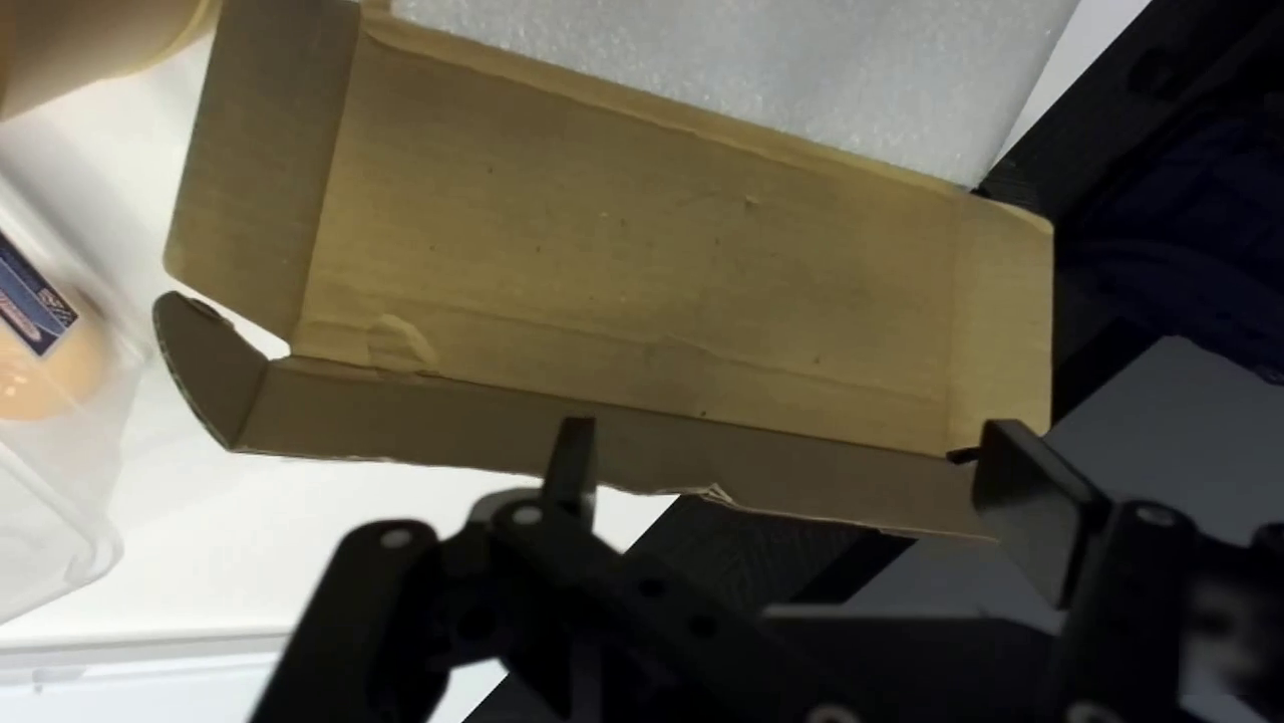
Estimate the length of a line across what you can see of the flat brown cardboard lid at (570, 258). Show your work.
Physical size ≈ 32.9 cm
Edges: (174, 208), (1052, 319)
Size in pixels = sqrt((1052 - 174)^2 + (319 - 208)^2) = 885 px
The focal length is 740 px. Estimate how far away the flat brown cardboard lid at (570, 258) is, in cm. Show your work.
Distance from the camera = focal length * physical size / size in pixels = 740 * 32.9 / 885 = 27.5 cm
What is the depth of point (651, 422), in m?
0.278
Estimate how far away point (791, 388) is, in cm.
30.1
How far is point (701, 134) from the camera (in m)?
0.287
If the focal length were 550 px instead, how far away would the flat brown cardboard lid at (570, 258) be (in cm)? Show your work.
Distance from the camera = focal length * physical size / size in pixels = 550 * 32.9 / 885 = 20.4 cm
